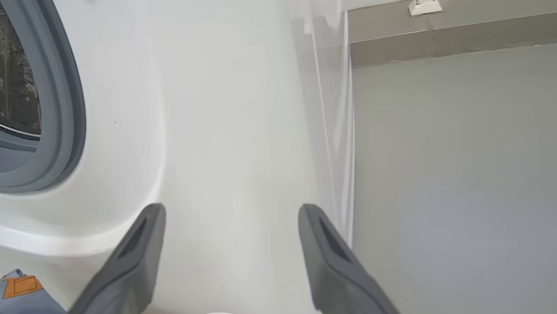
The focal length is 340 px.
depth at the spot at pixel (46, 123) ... 21 cm
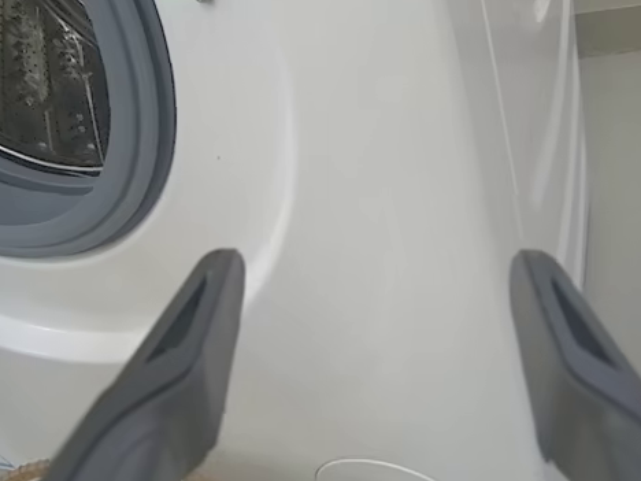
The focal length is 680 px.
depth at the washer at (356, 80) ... 23 cm
